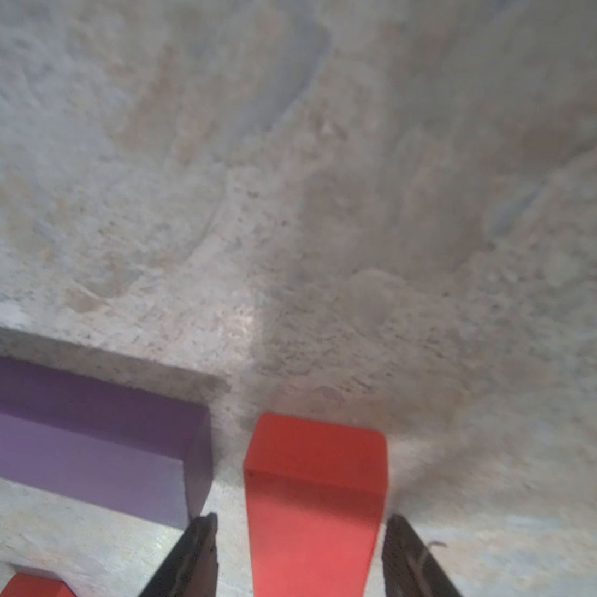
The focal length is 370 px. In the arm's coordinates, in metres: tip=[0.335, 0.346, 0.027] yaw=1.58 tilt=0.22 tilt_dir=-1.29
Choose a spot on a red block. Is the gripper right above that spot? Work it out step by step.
Red block: at (314, 467)
Where the gripper would land: (300, 528)
Offset right in the picture ≈ 0.003 m
Offset up in the picture ≈ 0.027 m
Picture right, in the arm's axes = (cos(yaw), sin(yaw)) = (cos(1.58), sin(1.58)) = (-0.009, 1.000)
Picture up, in the arm's axes = (-sin(yaw), cos(yaw)) = (-1.000, -0.009)
Move = offset right * picture right + offset up * picture up = 0.003 * (-0.009, 1.000) + 0.027 * (-1.000, -0.009) = (-0.027, 0.003) m
Goal = tip + move = (0.335, 0.346) + (-0.027, 0.003) = (0.308, 0.349) m
Length of the move = sqrt((-0.027)^2 + 0.003^2) = 0.027 m
Lined up (within 0.02 m)? 0.027 >= 0.02, so no
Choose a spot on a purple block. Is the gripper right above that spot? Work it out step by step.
Purple block: at (92, 440)
Where the gripper would land: (300, 528)
Offset right in the picture ≈ -0.046 m
Offset up in the picture ≈ 0.027 m
Picture right, in the arm's axes = (cos(yaw), sin(yaw)) = (cos(1.58), sin(1.58)) = (-0.009, 1.000)
Picture up, in the arm's axes = (-sin(yaw), cos(yaw)) = (-1.000, -0.009)
Move = offset right * picture right + offset up * picture up = -0.046 * (-0.009, 1.000) + 0.027 * (-1.000, -0.009) = (-0.027, -0.046) m
Goal = tip + move = (0.335, 0.346) + (-0.027, -0.046) = (0.308, 0.300) m
Length of the move = sqrt((-0.027)^2 + (-0.046)^2) = 0.053 m
Lined up (within 0.02 m)? 0.053 >= 0.02, so no
